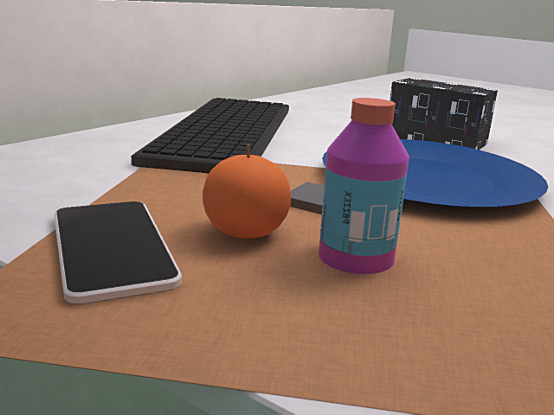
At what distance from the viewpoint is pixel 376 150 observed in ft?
1.23

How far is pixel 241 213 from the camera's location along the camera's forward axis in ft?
1.36

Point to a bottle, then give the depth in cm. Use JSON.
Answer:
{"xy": [363, 191], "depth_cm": 37.9}

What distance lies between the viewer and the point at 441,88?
0.75 m

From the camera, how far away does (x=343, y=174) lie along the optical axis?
1.251 ft

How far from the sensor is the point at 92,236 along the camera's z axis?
0.42m

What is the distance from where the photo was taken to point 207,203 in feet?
1.41

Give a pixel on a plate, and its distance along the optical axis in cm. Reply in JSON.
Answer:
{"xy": [467, 176], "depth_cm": 62.6}

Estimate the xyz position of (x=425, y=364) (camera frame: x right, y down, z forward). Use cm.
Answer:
(8.3, 8.8, 30.5)

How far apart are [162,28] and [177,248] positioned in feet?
1.92

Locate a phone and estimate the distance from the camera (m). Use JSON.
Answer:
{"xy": [112, 252], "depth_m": 0.397}

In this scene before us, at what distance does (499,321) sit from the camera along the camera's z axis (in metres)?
0.35

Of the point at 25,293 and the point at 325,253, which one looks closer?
the point at 25,293

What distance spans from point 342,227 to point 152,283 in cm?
13.5

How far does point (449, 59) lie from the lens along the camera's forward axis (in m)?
1.50

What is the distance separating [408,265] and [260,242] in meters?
0.12

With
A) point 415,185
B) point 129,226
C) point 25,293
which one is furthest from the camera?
point 415,185

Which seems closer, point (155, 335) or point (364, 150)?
point (155, 335)

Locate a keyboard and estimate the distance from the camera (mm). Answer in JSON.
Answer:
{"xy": [214, 136], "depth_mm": 685}

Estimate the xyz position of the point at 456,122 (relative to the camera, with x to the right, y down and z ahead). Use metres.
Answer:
(0.245, -0.116, 0.745)

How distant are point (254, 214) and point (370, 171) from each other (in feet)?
0.31
